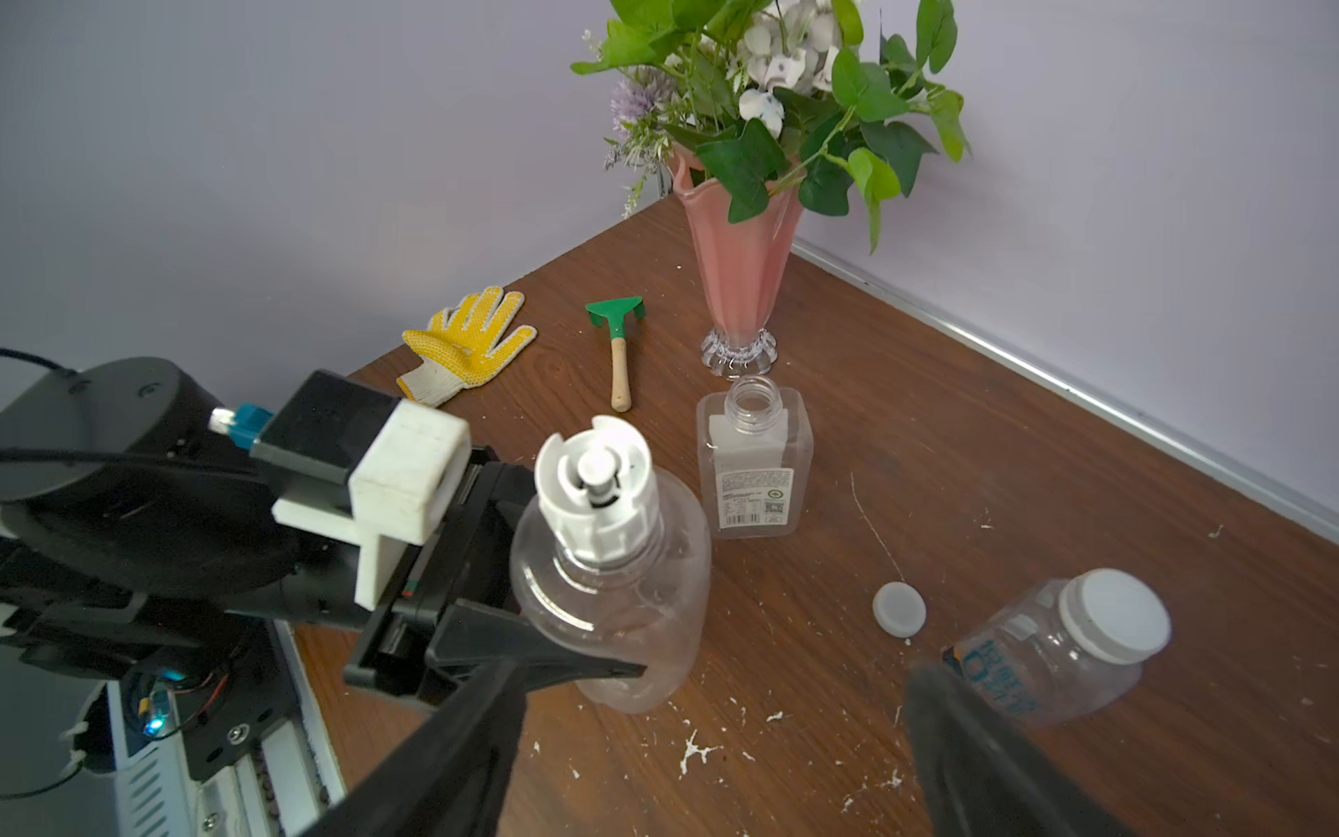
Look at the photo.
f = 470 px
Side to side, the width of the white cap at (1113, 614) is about 2in.
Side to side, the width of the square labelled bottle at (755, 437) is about 3in.
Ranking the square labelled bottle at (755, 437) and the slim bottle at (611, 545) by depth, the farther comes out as the square labelled bottle.
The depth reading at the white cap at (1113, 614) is 9in.
